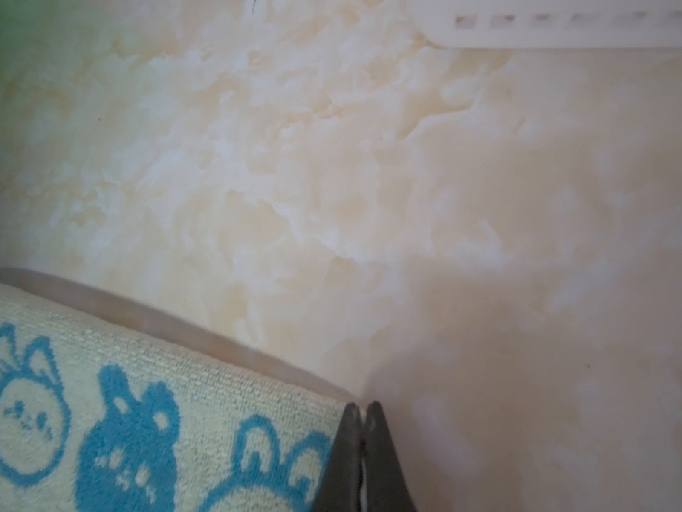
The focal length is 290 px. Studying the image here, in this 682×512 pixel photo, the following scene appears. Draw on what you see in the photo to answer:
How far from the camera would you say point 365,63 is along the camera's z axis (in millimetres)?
115

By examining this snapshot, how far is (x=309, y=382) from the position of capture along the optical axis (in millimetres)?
105

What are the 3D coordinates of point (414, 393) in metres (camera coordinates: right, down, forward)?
(0.025, 0.042, 0.093)

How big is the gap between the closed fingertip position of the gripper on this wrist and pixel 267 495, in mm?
41

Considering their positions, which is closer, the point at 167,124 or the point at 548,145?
the point at 548,145

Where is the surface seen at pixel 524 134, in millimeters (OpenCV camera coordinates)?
(62, -38, 92)

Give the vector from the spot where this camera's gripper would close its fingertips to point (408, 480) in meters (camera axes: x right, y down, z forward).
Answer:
(0.016, 0.017, -0.004)

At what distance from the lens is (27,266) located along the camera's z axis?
0.535 ft

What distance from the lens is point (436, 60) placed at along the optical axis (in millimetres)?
105

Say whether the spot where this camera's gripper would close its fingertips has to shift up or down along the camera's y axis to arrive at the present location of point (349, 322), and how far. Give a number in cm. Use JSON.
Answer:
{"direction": "up", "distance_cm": 2.8}

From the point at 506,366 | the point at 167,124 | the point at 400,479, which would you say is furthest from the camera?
the point at 167,124

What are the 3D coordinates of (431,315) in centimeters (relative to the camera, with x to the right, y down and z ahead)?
(3.1, 1.9, 9.4)

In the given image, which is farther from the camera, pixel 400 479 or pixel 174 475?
pixel 174 475

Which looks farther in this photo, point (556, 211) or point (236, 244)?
point (236, 244)

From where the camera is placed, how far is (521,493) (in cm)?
8.0

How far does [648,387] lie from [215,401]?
0.139 meters

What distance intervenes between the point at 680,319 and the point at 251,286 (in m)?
0.138

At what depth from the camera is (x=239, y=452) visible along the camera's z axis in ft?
0.349

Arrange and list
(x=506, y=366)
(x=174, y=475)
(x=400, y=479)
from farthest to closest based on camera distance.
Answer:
(x=174, y=475) → (x=506, y=366) → (x=400, y=479)

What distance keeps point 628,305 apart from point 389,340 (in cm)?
7.1

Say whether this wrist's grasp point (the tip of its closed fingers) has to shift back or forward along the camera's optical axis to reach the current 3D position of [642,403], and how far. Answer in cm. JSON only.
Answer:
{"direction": "back", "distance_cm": 2.1}

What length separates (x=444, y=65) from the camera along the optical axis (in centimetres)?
10.4

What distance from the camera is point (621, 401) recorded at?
75 mm

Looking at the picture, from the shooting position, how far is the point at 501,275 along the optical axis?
0.292 ft

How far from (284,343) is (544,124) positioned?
11.6 centimetres

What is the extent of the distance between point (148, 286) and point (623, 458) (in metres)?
0.179

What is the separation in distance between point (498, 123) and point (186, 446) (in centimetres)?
15.9
